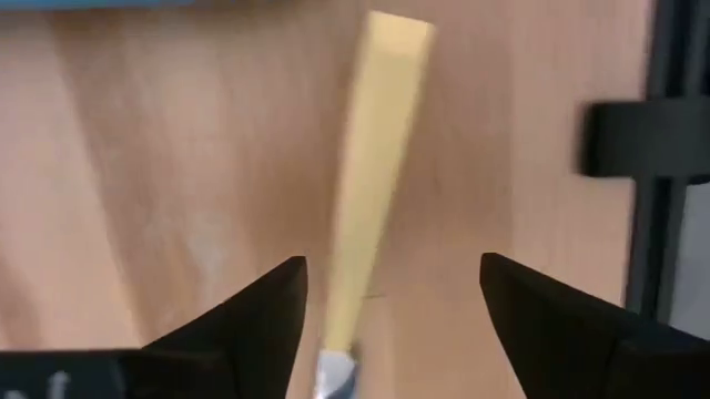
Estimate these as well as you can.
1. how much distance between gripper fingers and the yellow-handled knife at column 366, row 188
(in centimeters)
My estimate: 2.8 centimeters.
